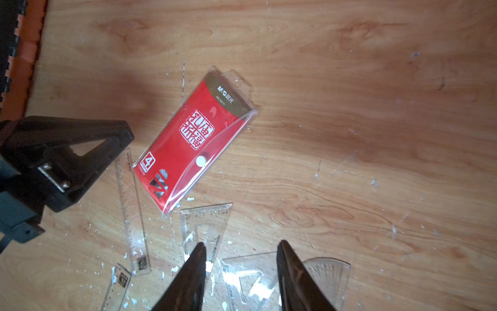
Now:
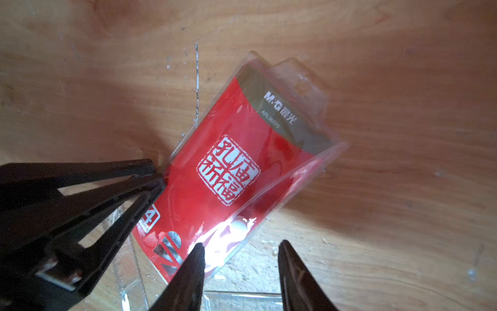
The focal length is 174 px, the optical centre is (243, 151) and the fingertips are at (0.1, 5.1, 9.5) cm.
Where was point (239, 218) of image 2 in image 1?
[202, 157]
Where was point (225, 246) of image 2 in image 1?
[193, 175]
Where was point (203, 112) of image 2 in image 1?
[185, 99]
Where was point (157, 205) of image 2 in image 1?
[153, 154]
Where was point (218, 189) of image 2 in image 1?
[191, 140]
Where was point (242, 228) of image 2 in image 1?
[203, 162]
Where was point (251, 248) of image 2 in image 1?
[210, 177]
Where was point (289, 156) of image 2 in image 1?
[229, 119]
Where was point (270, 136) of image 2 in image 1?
[220, 109]
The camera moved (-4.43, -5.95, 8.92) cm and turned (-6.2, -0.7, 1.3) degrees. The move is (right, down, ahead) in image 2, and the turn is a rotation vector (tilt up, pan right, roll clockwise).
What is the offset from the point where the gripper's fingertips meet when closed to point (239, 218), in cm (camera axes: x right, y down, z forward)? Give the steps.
Same point in image 1: (202, 157)
Lens distortion: small
Corrected for the turn = (202, 157) rotated by (6.2, 0.7, -1.3) degrees = (204, 139)
Shift in y = 139 - 218 = -79 px
Pixels from centre = 139 - 151 = -12 px
Depth = (focal length * move down - pixels from centre * move ahead) / shift = (174 * (-5.95) - (-12) * 8.92) / (-79) = (-1035.3 - (-107.04)) / (-79) = -928.26 / (-79) = 11.8 cm
Right of the camera ~ -0.3 cm
Down from the camera ~ 4.2 cm
From the fingertips = (right, down, depth) - fingertips = (-0.3, 4.2, 11.8) - (0.1, 5.1, 9.5) = (-0.4, -0.9, 2.3) cm
Between the fingers? no
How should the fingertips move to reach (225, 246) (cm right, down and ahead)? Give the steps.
Same point in image 1: (193, 175)
Lens distortion: small
Corrected for the turn = (193, 175) rotated by (6.2, 0.7, -1.3) degrees = (196, 157)
Shift in y = 157 - 246 = -89 px
Pixels from centre = 157 - 151 = 6 px
Depth = (focal length * move down - pixels from centre * move ahead) / shift = (174 * (-5.95) - 6 * 8.92) / (-89) = (-1035.3 - 53.52) / (-89) = -1088.82 / (-89) = 12.2 cm
Right of the camera ~ -1.3 cm
Down from the camera ~ 6.2 cm
From the fingertips = (right, down, depth) - fingertips = (-1.3, 6.2, 12.2) - (0.1, 5.1, 9.5) = (-1.4, 1.1, 2.7) cm
Between the fingers? no
